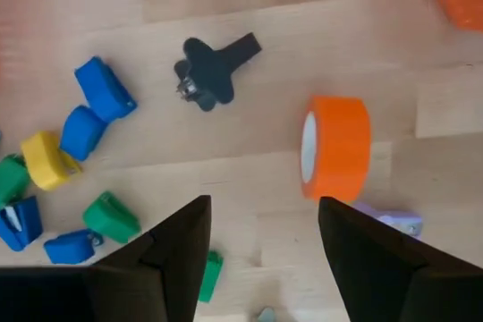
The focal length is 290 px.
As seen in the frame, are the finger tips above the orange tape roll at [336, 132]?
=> no
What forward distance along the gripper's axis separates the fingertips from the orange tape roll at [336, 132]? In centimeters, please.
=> about 4.0 cm
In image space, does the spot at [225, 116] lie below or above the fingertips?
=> above
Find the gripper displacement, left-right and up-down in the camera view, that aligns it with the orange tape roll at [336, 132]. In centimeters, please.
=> 3.5 cm right, then 1.9 cm up
